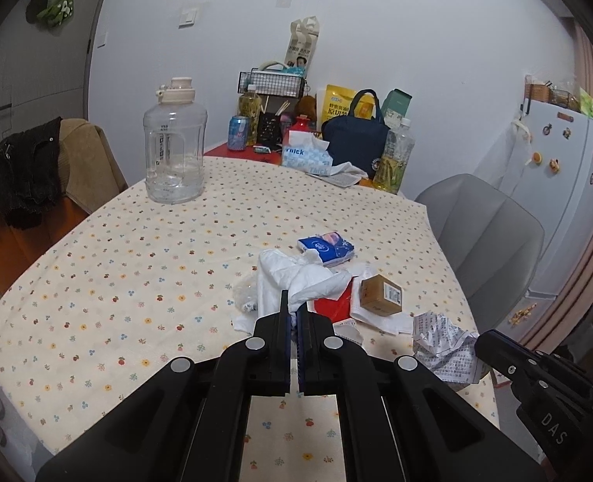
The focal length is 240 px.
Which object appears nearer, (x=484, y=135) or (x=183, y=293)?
(x=183, y=293)

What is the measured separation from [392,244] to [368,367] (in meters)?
0.39

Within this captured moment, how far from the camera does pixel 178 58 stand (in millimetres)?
830

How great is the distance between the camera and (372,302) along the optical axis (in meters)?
0.23

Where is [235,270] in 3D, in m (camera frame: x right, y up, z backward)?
(-0.076, -0.037, -0.294)

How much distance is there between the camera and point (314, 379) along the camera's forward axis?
0.07 meters

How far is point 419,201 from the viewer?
70.7cm

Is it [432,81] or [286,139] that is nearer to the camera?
[286,139]

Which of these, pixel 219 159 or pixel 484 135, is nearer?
pixel 219 159

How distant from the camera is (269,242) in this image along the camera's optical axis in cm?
35.6

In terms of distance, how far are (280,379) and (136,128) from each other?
1502mm

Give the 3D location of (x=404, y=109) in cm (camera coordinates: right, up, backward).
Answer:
(46.3, 55.3, -82.5)

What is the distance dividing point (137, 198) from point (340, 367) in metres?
0.47

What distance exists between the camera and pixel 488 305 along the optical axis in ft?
1.54

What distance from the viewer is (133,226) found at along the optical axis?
1.044 feet

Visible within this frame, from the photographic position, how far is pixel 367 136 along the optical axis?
0.67 meters

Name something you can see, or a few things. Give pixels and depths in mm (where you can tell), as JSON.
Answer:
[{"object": "red wrapper", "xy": [332, 304]}, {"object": "blue tissue pack", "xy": [326, 248], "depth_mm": 337}, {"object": "large clear water jug", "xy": [174, 151]}, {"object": "tissue box", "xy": [305, 158], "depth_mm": 622}, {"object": "crumpled printed paper", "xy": [443, 343], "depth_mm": 137}, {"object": "white plastic bag", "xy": [303, 277], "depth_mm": 122}]

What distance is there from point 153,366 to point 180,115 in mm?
361
